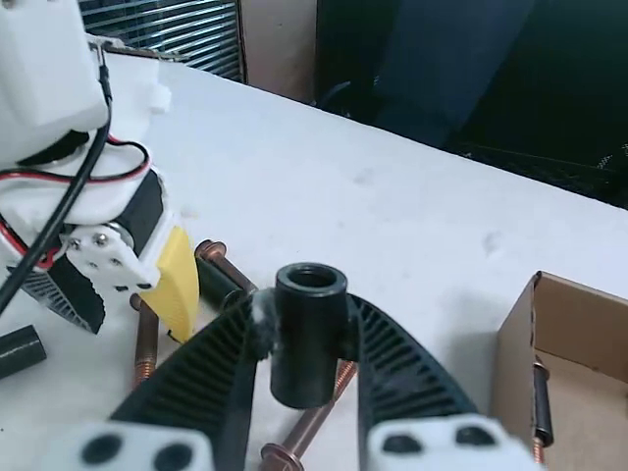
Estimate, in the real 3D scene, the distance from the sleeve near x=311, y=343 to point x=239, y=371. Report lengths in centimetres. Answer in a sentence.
As the crow flies, the sleeve near x=311, y=343 to point x=239, y=371 is 2.7 cm.
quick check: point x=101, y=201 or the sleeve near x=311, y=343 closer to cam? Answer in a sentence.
Between point x=101, y=201 and the sleeve near x=311, y=343, the one that comes first in depth is the sleeve near x=311, y=343.
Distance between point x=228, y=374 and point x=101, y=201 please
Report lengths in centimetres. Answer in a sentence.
The estimated distance from point x=101, y=201 to point x=228, y=374 is 8.6 cm.
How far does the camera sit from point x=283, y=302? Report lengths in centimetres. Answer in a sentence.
Point x=283, y=302 lies at roughly 11.9 cm from the camera.
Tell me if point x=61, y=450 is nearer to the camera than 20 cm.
yes
